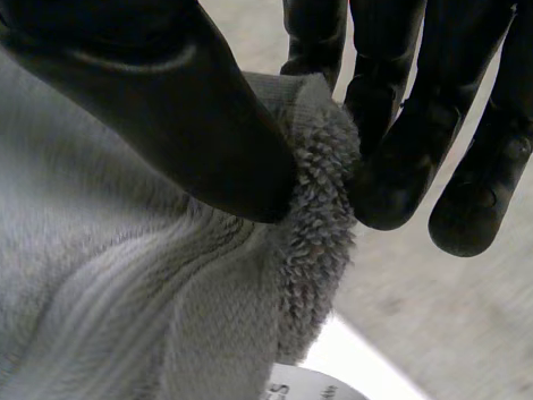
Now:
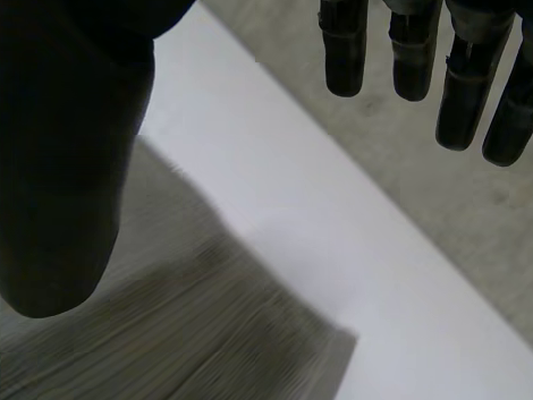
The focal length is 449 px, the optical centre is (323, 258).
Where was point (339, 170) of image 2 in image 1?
[368, 368]
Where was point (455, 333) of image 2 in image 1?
out of view
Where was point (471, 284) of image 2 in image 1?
out of view
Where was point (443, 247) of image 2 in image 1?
out of view
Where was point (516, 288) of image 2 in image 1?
out of view
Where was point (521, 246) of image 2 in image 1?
out of view
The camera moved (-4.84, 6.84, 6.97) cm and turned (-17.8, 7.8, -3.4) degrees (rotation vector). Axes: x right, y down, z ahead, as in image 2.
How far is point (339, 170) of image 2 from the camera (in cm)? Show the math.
Same point in image 1: (368, 368)
Lens distortion: small
With the camera's turn undone = (368, 368) rotated by (17.8, -7.8, 3.4) degrees = (304, 227)
Parallax in y = 227 − 170 = 57 px
Pixels from centre = 227 − 258 = -31 px
Depth = (focal length × move down − pixels from centre × move ahead) / parallax = (449 × 6.84 − (-31) × 6.97) / 57 = (3071.16 − (-216.07)) / 57 = 3287.23 / 57 = 57.7 cm
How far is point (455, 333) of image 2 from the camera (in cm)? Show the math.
Same point in image 1: out of view, so can't triangulate
Depth ≈ 49.4 cm
